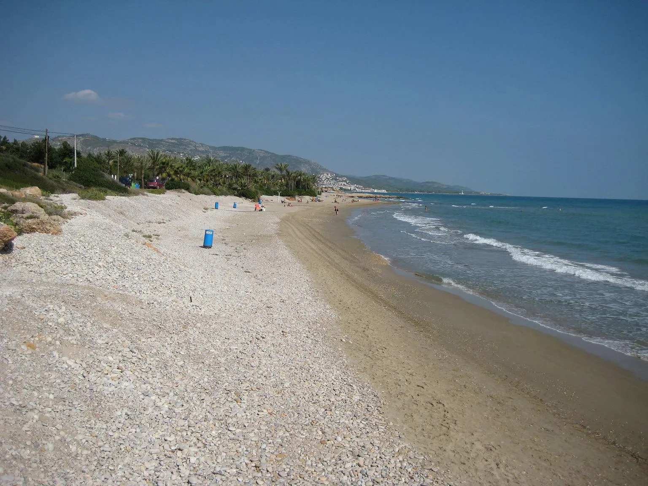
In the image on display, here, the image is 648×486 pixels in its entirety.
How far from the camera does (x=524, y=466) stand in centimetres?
536

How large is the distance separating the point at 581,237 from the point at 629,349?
95.2 feet

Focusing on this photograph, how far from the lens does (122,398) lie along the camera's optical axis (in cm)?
548

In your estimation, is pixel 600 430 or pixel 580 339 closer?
pixel 600 430

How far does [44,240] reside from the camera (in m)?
10.9

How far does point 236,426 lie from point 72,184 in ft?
95.1

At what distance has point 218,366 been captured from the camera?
7.07 metres

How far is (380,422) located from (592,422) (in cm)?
348

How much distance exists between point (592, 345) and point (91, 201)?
957 inches

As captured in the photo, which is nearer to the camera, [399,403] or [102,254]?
[399,403]

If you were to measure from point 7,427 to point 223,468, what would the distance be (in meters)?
2.31

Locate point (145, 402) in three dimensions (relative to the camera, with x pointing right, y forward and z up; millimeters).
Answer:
(-2383, 5539, -2130)

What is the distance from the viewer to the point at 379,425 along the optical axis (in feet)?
19.5

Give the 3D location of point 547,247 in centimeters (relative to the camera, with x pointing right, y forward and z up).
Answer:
(1490, 2770, -32)

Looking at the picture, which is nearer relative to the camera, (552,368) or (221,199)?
(552,368)

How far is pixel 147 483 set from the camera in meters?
4.30

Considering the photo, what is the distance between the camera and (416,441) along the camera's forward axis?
5.67 meters

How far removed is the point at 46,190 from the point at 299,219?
2291 centimetres

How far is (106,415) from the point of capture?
509 cm

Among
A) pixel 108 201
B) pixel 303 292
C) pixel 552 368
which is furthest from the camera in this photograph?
pixel 108 201

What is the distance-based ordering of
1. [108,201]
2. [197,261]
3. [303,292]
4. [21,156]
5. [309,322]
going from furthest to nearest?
[21,156], [108,201], [197,261], [303,292], [309,322]

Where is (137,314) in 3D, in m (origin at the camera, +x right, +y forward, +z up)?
(-3.72, 8.27, -1.42)

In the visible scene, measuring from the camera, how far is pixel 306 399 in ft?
20.9
